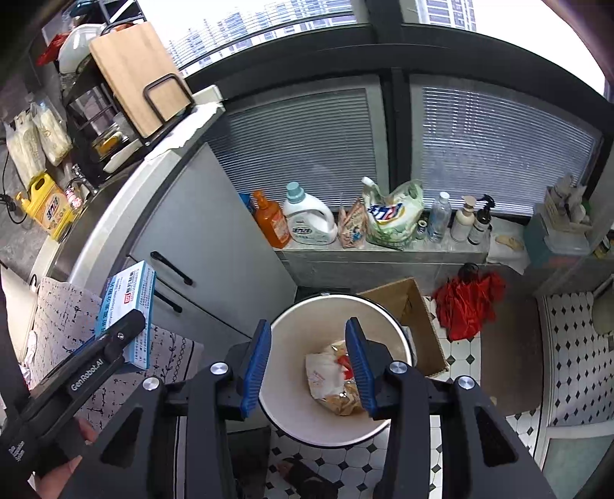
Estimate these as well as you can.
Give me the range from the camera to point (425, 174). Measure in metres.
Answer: approximately 0.618 metres
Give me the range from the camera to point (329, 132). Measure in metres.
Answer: approximately 0.578 metres
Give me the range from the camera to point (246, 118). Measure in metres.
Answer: approximately 0.568 metres
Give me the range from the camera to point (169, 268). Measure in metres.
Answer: approximately 0.413 metres
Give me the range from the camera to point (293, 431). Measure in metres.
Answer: approximately 0.284 metres
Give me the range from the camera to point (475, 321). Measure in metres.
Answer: approximately 0.735 metres
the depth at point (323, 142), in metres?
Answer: approximately 0.614 metres
